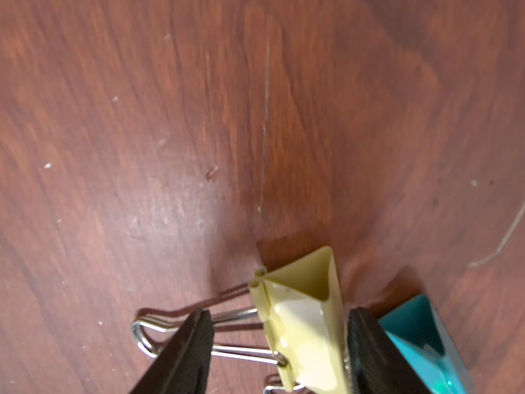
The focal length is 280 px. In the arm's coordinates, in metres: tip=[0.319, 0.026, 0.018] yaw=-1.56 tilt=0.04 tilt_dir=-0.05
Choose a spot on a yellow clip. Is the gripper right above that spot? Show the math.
Yellow clip: at (306, 333)
Where the gripper would land: (284, 327)
Offset right in the image ≈ 0.006 m
Offset up in the image ≈ 0.006 m (measured parallel to the ground, though from here the point appears below the landing spot)
Image right, in the arm's axes = (cos(yaw), sin(yaw)) = (cos(-1.56), sin(-1.56)) = (0.011, -1.000)
Image up, in the arm's axes = (-sin(yaw), cos(yaw)) = (1.000, 0.011)
Move = offset right × image right + offset up × image up = 0.006 × (0.011, -1.000) + 0.006 × (1.000, 0.011) = (0.006, -0.006) m
Target = tip + move = (0.319, 0.026) + (0.006, -0.006) = (0.325, 0.020) m
Length of the move = √(0.006² + (-0.006)²) = 0.008 m
Lined up (within 0.02 m)? 0.008 < 0.02, so yes
